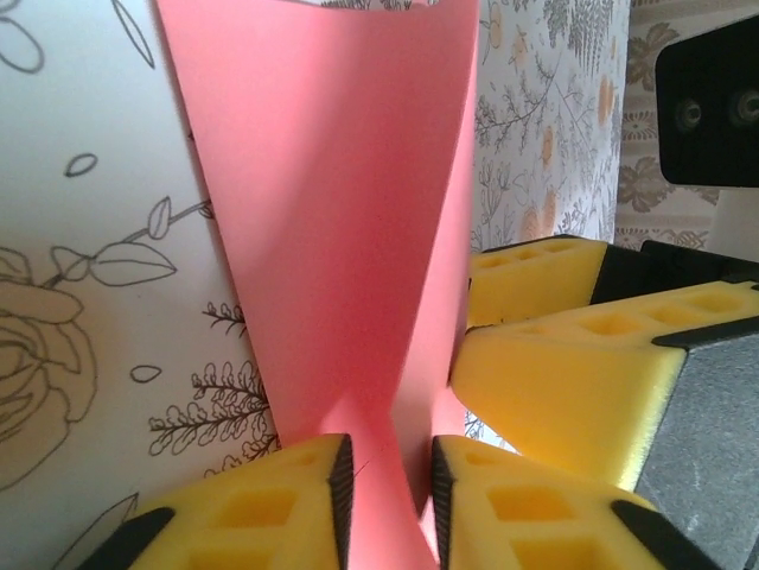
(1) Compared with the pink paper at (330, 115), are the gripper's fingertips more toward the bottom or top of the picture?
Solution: Bottom
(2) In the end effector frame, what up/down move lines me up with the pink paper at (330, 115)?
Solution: Up: 63 millimeters
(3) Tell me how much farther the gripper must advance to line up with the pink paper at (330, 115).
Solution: 18 millimeters
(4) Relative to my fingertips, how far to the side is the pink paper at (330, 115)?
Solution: Left: 11 millimeters
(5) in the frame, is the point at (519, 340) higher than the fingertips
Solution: Yes
